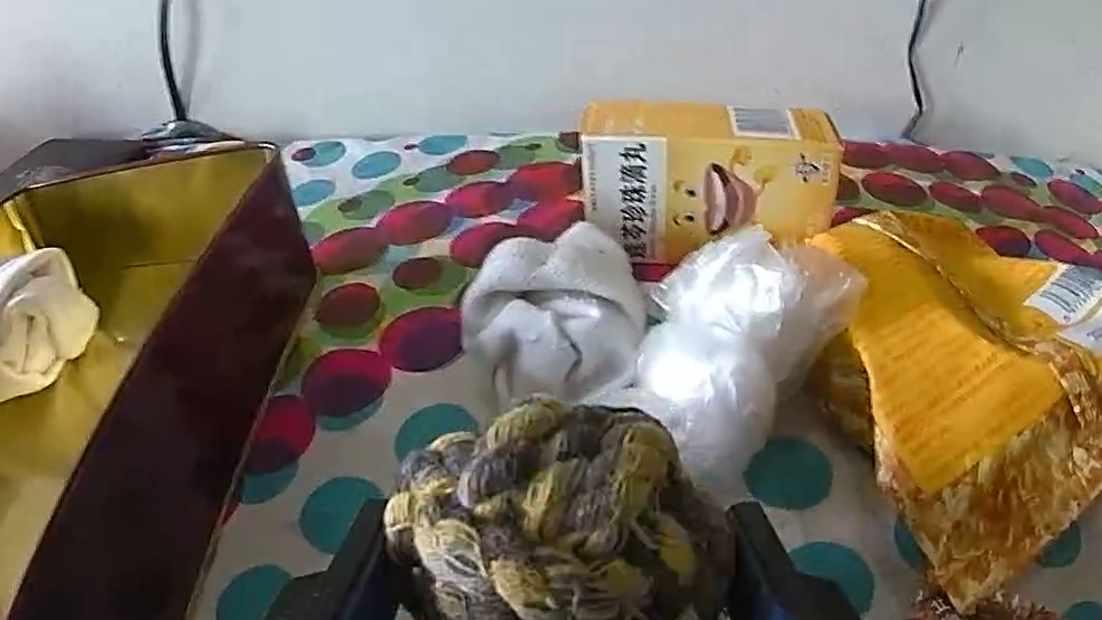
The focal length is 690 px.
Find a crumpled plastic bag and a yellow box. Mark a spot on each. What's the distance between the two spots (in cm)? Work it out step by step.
Crumpled plastic bag: pixel (740, 341), depth ≈ 15.1 cm
Yellow box: pixel (707, 179), depth ≈ 21.6 cm
Offset across the image ≈ 5.2 cm
Depth offset = 21.6 − 15.1 = 6.5 cm
Straight-line distance = √(offset across the image² + depth offset²) = √(5.2² + 6.5²) = 8.3 cm
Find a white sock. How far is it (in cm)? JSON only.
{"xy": [556, 307], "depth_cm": 18.0}
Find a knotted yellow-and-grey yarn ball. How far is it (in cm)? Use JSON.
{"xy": [562, 564], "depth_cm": 8.6}
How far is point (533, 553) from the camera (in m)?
0.09
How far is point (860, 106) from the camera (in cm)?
30.5
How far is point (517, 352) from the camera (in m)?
0.18
